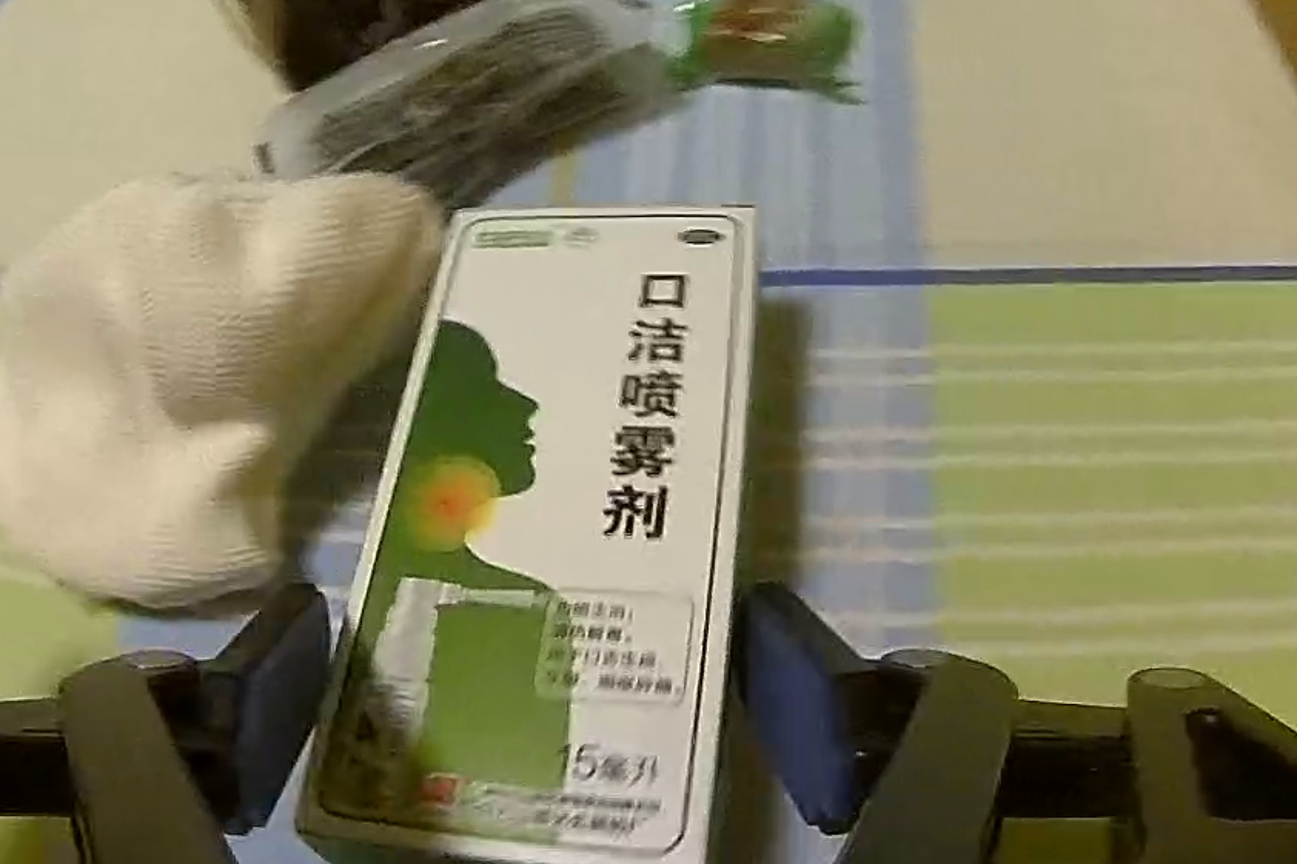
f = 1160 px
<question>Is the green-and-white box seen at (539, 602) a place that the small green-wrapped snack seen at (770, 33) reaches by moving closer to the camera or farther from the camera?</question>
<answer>Closer.</answer>
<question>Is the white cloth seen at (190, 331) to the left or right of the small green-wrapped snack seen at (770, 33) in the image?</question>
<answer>Left.</answer>
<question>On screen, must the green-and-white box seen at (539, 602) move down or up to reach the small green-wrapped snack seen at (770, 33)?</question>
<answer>Up.</answer>
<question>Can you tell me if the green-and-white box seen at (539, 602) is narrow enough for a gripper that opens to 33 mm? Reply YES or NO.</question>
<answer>NO.</answer>
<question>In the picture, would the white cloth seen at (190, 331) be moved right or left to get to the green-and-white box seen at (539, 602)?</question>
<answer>Right.</answer>
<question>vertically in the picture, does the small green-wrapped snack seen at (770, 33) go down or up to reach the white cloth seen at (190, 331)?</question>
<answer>Down.</answer>
